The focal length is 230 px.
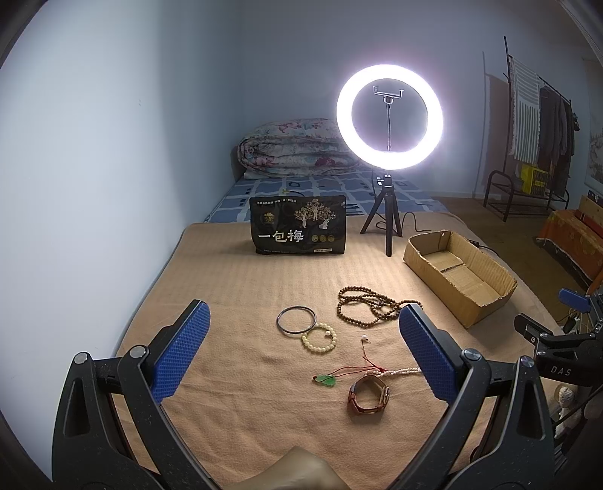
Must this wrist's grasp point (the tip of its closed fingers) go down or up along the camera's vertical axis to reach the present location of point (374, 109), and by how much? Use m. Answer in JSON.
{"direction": "up", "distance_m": 0.336}

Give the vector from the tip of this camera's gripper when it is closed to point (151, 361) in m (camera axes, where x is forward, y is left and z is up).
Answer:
(-0.069, 0.054, -0.009)

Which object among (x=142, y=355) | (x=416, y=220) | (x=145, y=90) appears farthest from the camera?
(x=416, y=220)

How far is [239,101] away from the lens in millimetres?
1317

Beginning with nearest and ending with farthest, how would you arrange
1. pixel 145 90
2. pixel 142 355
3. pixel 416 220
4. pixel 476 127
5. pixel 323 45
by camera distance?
pixel 142 355 → pixel 145 90 → pixel 416 220 → pixel 323 45 → pixel 476 127

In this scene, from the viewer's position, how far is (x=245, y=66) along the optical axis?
1314mm

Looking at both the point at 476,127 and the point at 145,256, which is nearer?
the point at 145,256

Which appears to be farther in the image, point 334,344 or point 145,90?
point 145,90

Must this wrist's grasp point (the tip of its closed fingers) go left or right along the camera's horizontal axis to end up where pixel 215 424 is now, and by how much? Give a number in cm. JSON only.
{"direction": "left", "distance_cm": 11.9}

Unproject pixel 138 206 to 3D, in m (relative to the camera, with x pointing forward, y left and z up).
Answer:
(0.451, 0.391, 0.075)

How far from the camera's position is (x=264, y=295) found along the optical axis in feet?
1.521

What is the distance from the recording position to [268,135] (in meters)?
1.168

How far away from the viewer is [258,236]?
57.9 centimetres

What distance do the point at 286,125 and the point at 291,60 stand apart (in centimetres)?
66.5

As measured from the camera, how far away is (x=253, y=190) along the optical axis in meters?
1.123

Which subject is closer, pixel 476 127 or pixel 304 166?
pixel 304 166

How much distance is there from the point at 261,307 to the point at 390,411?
0.301 m

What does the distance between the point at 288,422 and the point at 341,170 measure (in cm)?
127.4

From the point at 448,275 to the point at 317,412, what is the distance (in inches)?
16.55

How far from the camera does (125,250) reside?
1.310ft

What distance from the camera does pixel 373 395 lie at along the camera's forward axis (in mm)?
266

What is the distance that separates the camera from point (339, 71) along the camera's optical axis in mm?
1356

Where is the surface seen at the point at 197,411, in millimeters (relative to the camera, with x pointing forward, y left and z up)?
(239, 151, -251)

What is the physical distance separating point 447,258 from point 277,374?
0.496 m

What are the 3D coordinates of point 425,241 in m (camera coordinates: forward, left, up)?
(0.534, -0.314, -0.009)

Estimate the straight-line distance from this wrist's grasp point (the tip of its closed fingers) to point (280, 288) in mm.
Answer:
359

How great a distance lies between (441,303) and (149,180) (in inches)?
29.15
